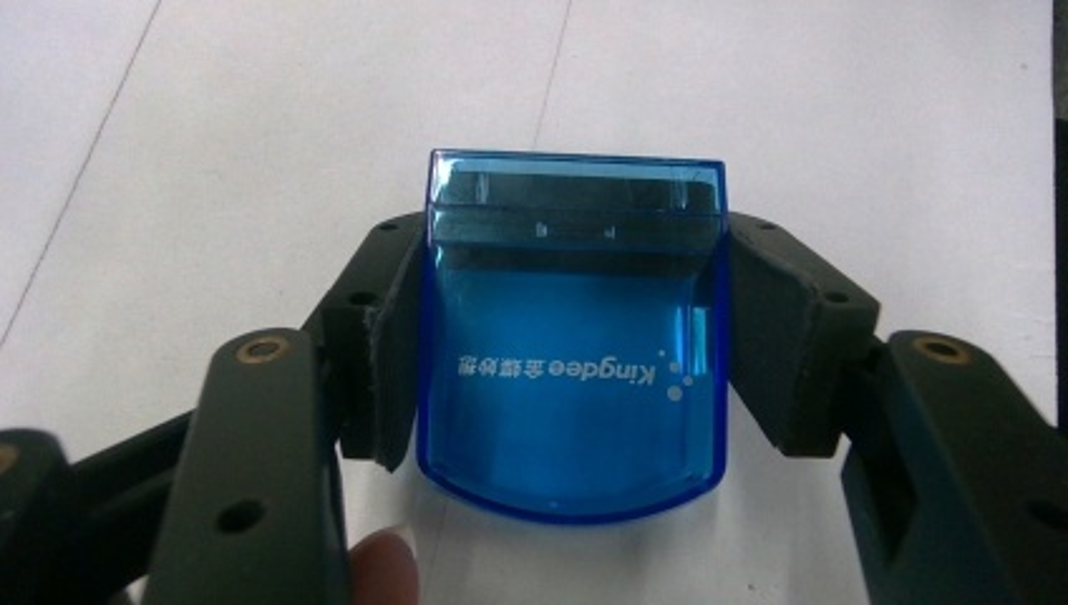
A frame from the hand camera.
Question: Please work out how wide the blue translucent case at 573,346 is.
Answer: 0.05m

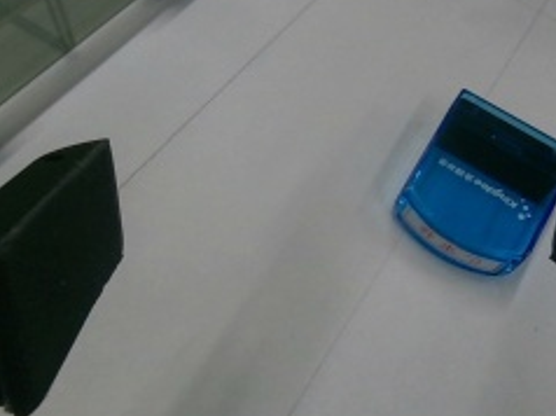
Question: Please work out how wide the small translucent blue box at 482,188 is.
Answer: 0.05m

